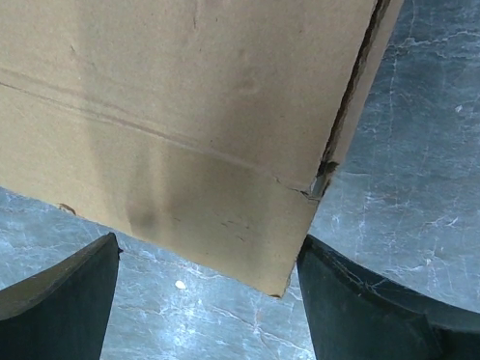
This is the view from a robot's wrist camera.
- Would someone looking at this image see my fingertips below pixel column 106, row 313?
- no
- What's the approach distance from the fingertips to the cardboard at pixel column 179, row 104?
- 13 millimeters
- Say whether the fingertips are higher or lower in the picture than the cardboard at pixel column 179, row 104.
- lower
